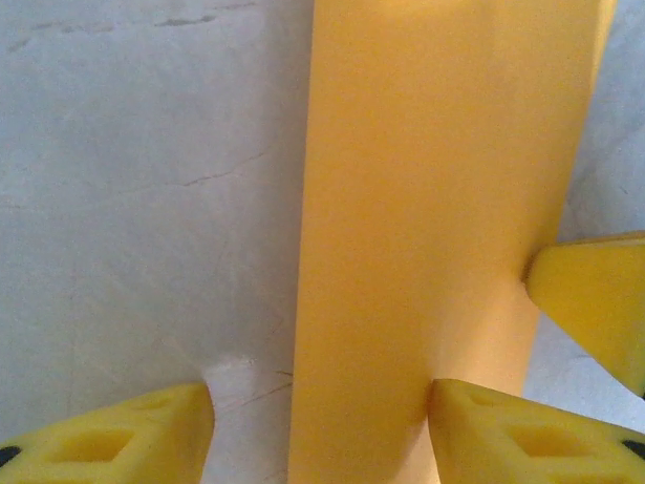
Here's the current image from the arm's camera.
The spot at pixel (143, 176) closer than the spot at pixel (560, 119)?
yes
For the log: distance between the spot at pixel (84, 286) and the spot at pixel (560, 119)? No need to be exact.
about 12 centimetres
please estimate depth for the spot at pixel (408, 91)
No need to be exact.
about 9 centimetres
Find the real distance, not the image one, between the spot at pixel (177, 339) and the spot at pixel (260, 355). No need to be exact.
about 2 centimetres
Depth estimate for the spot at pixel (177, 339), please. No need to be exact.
about 8 centimetres
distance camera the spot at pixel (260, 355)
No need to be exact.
about 9 centimetres
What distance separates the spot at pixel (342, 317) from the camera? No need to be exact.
about 10 centimetres
